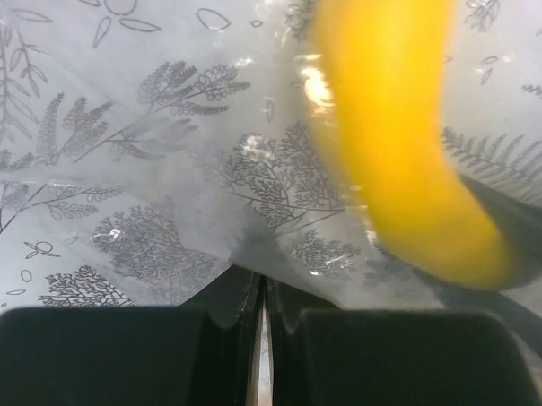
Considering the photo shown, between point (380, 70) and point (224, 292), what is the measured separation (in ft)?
0.268

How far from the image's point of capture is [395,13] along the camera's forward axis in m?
0.101

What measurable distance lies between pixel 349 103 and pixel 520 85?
2.43 inches

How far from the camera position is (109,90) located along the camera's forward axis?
0.341ft

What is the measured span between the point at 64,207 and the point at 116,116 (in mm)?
43

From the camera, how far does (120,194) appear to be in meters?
0.126

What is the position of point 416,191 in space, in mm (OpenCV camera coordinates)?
(59, -5, 143)

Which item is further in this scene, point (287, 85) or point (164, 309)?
point (287, 85)

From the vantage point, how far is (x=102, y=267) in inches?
5.78

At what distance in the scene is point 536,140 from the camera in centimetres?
13.8

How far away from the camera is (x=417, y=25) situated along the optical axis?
105mm

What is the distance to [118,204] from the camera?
0.129 metres

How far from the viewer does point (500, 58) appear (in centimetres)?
11.5

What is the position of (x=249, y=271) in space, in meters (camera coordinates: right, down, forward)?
(-0.006, 0.020, 0.102)

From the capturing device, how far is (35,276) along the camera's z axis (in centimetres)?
14.4

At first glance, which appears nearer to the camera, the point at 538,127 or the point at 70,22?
the point at 70,22

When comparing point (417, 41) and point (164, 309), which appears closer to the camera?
point (164, 309)

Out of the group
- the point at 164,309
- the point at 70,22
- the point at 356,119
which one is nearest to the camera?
the point at 164,309

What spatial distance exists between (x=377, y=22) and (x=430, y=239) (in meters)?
0.098

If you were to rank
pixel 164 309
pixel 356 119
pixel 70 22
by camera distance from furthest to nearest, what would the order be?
pixel 356 119 > pixel 70 22 > pixel 164 309

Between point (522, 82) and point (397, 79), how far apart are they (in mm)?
47

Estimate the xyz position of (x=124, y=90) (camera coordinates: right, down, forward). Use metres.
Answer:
(-0.044, -0.034, 0.105)

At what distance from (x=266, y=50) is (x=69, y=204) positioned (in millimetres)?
88
